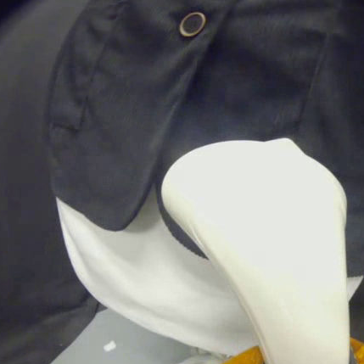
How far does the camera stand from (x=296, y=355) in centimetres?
8.1

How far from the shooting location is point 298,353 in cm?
8.1

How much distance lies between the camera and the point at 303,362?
78 millimetres

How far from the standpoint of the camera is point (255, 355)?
0.333ft
